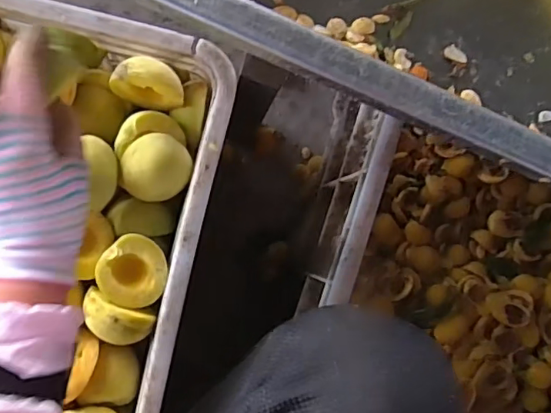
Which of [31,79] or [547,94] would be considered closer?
[31,79]

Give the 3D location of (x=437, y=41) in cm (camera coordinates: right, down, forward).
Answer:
(10.7, -11.0, 36.3)

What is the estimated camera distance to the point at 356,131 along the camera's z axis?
1.951ft

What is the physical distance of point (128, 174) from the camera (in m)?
0.450

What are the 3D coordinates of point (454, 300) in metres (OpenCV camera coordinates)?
(0.193, 0.102, 0.590)

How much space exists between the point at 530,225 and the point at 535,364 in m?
0.155

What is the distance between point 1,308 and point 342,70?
23.6cm

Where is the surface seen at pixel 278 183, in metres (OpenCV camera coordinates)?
(0.002, -0.031, 0.732)

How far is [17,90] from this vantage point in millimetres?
301

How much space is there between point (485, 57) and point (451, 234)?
0.285 meters

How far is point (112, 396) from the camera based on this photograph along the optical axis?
45.4 centimetres

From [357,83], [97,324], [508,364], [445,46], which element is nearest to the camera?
[357,83]

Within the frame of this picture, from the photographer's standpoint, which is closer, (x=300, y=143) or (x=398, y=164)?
(x=398, y=164)

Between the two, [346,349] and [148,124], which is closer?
[346,349]

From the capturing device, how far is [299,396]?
297 millimetres

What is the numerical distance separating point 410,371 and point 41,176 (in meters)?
0.242

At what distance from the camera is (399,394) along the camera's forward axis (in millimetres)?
292

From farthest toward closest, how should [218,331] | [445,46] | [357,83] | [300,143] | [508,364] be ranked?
[300,143]
[218,331]
[508,364]
[445,46]
[357,83]

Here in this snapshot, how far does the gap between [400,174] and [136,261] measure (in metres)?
0.327

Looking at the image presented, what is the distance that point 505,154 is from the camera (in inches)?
12.18

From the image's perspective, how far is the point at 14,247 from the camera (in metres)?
0.321

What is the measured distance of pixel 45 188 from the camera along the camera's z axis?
0.312 meters

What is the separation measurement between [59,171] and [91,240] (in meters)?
0.147
